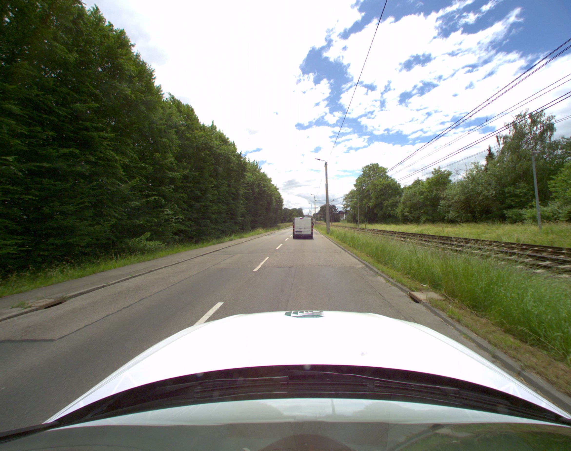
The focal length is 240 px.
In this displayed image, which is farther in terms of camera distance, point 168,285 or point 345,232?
point 345,232

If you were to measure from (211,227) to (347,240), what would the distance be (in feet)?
43.8

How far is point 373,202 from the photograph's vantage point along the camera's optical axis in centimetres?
5924

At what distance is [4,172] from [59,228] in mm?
2614

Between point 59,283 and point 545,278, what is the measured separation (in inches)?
459

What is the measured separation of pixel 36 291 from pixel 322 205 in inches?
2300

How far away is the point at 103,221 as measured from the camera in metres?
13.2

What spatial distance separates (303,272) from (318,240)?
41.1ft

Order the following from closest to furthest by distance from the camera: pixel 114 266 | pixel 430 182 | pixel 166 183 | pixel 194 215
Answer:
1. pixel 114 266
2. pixel 166 183
3. pixel 194 215
4. pixel 430 182

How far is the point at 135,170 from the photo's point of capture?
1400cm

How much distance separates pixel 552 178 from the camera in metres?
24.8

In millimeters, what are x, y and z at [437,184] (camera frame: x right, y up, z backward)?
(26280, 7032, -39039)

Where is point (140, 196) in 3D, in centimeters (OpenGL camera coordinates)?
(-824, 165, -1406)

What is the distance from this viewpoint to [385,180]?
6756 centimetres

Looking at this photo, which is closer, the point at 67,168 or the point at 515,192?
the point at 67,168

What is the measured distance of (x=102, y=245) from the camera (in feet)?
42.1

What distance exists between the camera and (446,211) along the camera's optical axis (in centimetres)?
3756

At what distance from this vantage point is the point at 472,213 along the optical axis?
33.5 meters

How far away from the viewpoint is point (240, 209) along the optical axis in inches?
1295

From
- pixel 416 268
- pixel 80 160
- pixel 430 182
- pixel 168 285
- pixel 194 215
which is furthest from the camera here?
pixel 430 182

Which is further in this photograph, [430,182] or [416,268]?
[430,182]

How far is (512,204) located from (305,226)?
87.1 ft

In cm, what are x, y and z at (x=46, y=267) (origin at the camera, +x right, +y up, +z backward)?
(-913, -156, -975)
